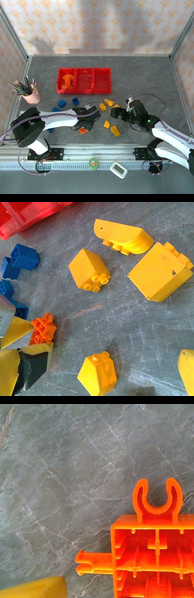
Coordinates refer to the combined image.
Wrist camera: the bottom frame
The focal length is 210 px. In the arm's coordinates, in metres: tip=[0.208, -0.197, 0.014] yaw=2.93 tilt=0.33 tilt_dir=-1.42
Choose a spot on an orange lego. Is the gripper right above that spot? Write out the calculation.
Orange lego: at (159, 564)
Going straight down, the gripper lands at: (127, 586)
Offset right in the image ≈ 0.014 m
Offset up in the image ≈ 0.017 m
Image right, in the arm's axes = (cos(yaw), sin(yaw)) = (cos(2.93), sin(2.93)) = (-0.978, 0.210)
Image up, in the arm's axes = (-sin(yaw), cos(yaw)) = (-0.210, -0.978)
Move = offset right × image right + offset up × image up = 0.014 × (-0.978, 0.210) + 0.017 × (-0.210, -0.978) = (-0.017, -0.014) m
Target = tip + move = (0.208, -0.197) + (-0.017, -0.014) = (0.191, -0.211) m
Distance to move = √((-0.017)² + (-0.014)²) = 0.022 m
Lined up (within 0.02 m)? 0.022 ≥ 0.02, so no
